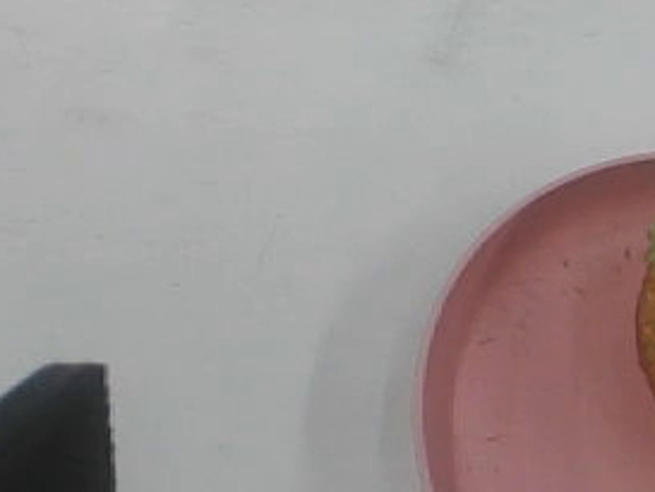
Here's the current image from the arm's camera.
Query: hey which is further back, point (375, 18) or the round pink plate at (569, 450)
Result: point (375, 18)
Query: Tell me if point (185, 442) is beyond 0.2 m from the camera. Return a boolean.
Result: true
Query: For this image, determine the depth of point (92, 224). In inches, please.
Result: about 18.1 in
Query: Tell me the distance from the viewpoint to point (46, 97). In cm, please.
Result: about 50.0 cm
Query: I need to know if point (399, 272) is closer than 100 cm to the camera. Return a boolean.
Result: true
